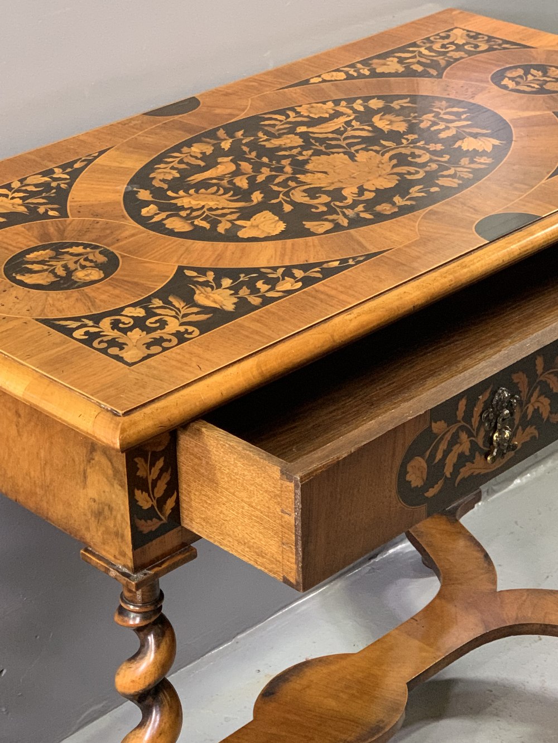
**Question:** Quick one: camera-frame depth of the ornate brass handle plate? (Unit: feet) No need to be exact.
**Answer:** 5 ft.

